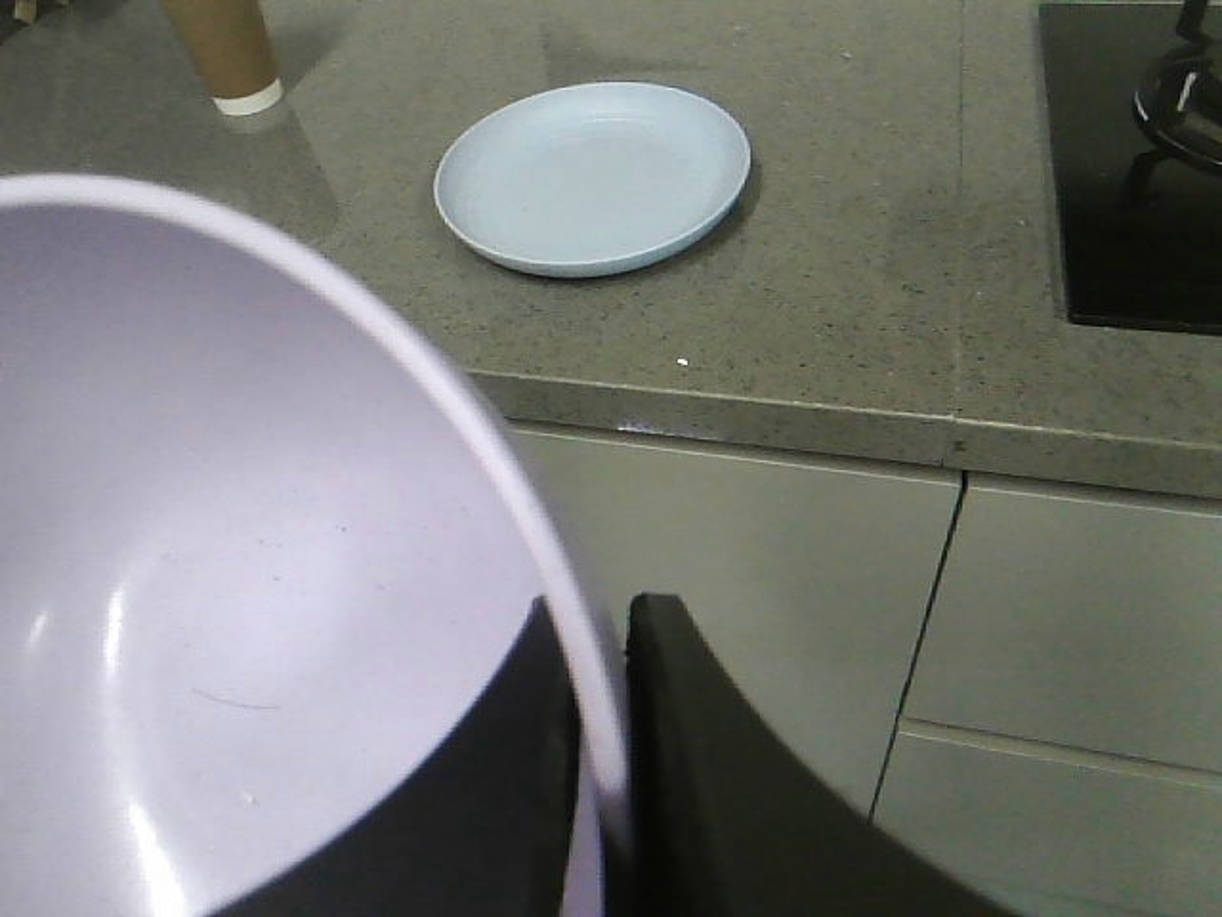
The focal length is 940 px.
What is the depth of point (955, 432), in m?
0.525
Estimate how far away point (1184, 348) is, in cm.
53.5
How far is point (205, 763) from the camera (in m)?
0.157
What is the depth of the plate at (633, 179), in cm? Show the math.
Physical size ≈ 21.8 cm
Opposite edges: (436, 179), (743, 179)
Size in pixels = 743 - 436 = 307 px
Depth = focal length × physical size / size in pixels = 940 × 21.8 / 307 = 66.7 cm
